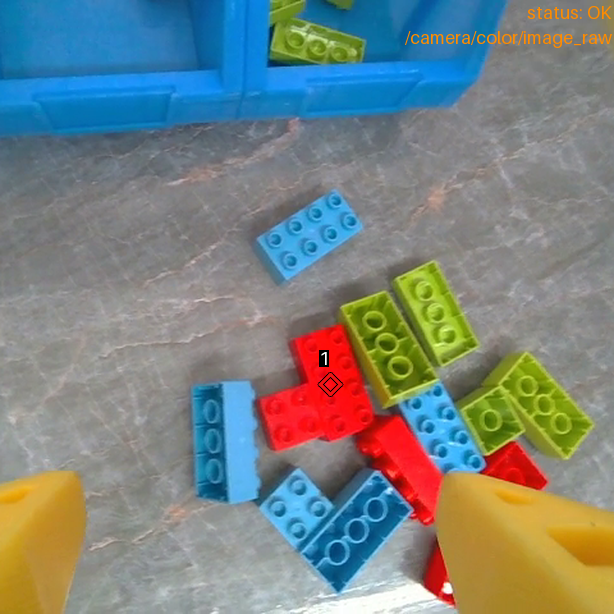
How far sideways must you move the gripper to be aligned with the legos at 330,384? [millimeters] right 42
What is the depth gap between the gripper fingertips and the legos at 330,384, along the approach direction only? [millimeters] 180
